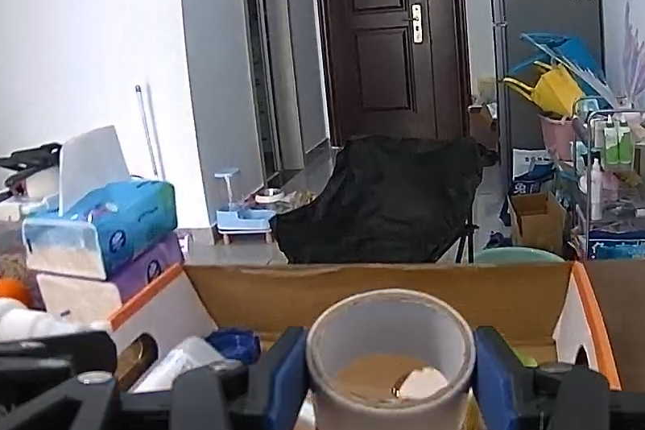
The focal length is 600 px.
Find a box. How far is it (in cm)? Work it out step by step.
Pixel: (539, 215)
Opposite edges: (513, 226), (565, 222)
Size in the image = √((565 - 513)² + (226 - 222)²) = 52 px
Physical size ≈ 20.5 cm
Depth = focal length × physical size / size in the image = 600 × 20.5 / 52 = 236.5 cm
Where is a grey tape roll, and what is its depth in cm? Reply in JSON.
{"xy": [413, 324], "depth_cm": 15.2}
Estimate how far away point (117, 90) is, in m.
2.79
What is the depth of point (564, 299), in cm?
44.1
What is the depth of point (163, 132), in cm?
281.5
